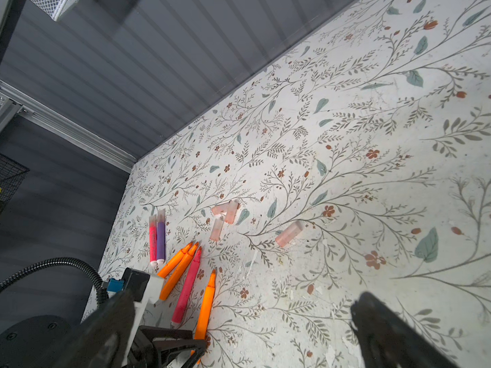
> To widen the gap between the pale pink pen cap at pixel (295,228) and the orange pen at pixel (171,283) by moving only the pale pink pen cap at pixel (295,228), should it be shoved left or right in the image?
right
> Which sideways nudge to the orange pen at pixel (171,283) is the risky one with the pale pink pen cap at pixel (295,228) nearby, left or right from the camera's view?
right
